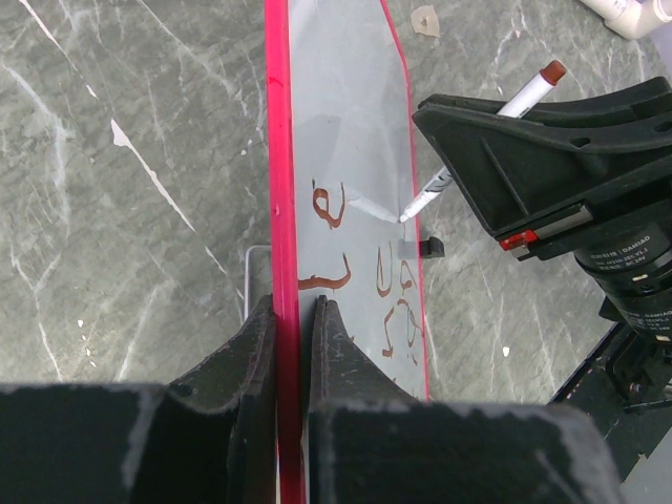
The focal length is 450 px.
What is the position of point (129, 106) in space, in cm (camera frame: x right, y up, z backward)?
(-15.4, 10.8, -33.2)

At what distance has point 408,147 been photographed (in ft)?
1.199

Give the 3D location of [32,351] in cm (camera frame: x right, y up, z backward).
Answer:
(-20.3, -6.6, -29.2)

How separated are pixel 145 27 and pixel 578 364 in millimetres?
508

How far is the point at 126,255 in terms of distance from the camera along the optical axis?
1.053 ft

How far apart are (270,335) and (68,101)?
0.301m

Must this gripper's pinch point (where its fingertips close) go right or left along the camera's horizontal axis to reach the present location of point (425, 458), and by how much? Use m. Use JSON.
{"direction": "right", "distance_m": 0.017}

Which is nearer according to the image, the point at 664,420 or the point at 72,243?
the point at 72,243

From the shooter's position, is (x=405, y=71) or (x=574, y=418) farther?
(x=405, y=71)

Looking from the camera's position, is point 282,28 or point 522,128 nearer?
point 282,28

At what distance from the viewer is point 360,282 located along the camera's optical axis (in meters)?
0.200

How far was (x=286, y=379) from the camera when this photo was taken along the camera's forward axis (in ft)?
0.382

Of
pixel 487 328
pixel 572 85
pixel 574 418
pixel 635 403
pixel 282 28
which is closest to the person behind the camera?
pixel 574 418

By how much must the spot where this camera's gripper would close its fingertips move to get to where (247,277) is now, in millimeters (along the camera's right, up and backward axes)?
(-58, -2, -203)

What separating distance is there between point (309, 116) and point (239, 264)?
22.0 cm

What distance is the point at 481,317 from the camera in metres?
0.433

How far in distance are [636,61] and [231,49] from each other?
1.630ft

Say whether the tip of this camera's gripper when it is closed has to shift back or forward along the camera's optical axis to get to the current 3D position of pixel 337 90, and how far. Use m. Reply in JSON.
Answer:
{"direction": "forward", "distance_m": 0.038}

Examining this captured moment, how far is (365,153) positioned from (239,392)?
0.553 ft

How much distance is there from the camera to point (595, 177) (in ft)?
0.737

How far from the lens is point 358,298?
0.196m

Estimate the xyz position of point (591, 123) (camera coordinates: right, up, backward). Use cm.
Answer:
(13.1, 6.6, -23.6)

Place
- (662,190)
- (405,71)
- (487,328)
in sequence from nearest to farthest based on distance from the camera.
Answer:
1. (662,190)
2. (405,71)
3. (487,328)

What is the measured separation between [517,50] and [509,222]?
32.0 cm

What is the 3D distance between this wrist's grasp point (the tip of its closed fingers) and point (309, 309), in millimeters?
15

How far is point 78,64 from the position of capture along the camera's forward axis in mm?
321

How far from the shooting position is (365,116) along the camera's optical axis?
0.231m
